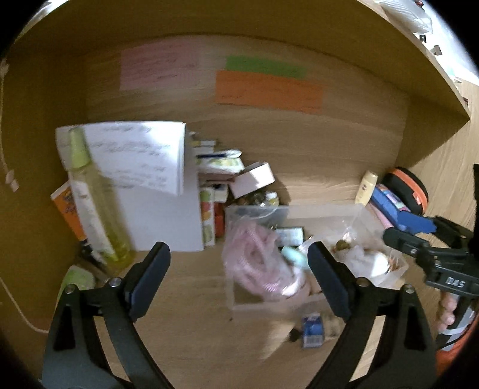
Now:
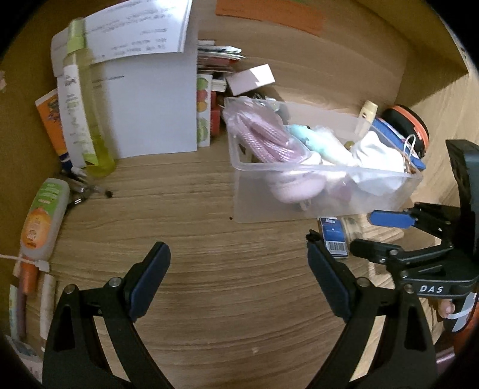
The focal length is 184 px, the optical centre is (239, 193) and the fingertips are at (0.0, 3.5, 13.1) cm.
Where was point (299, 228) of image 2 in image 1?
[284, 326]
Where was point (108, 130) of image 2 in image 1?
[122, 228]
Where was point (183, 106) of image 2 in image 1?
[187, 219]
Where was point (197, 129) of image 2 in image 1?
[202, 234]
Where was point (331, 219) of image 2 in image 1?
[313, 316]
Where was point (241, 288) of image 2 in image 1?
[235, 369]
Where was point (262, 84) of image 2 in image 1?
[262, 186]
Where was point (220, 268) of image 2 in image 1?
[220, 356]
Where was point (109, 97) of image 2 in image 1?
[120, 201]
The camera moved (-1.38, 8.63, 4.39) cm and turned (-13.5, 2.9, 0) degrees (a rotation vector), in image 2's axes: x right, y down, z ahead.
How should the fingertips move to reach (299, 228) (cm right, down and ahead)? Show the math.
Same point in image 1: (284, 326)
Lens distortion: too large to triangulate
Depth by eye ~ 18.1 cm
Right of the camera ~ 6.3 cm
Down from the camera ~ 3.6 cm
Offset = (right, down, depth) - fingertips = (6.3, 3.6, 18.1) - (0.0, 3.5, 13.1) = (6.3, 0.1, 5.0) cm
Would closing now pinch that exact spot? no
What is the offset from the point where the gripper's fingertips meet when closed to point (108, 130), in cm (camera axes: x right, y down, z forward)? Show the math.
Same point in image 1: (122, 228)
Lens distortion: too large to triangulate
Depth by eye ~ 19.9 cm
Right of the camera ~ -18.3 cm
Down from the camera ~ -8.8 cm
Offset = (right, down, depth) - fingertips = (-18.3, -8.8, 19.9) - (0.0, 3.5, 13.1) = (-18.3, -12.3, 6.8) cm
Would closing now pinch that exact spot? no
